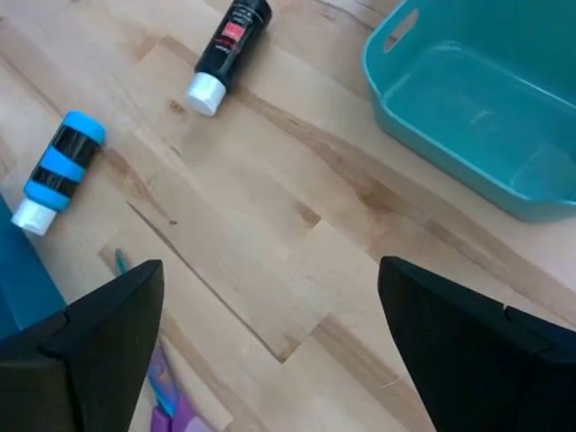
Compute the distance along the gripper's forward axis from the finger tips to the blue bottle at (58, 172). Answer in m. 0.195 m
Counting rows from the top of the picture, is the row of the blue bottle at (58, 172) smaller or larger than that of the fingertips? Smaller
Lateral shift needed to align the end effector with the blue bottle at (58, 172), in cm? 15.3 cm left
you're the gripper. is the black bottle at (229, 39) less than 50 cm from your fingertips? Yep
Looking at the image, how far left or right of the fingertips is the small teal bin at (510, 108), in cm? 16.4 cm right
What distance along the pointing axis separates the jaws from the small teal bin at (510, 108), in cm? 16.5 cm
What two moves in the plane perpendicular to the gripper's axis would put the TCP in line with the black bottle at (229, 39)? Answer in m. 0.021 m left / 0.075 m up
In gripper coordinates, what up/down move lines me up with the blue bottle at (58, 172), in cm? 2.0 cm down
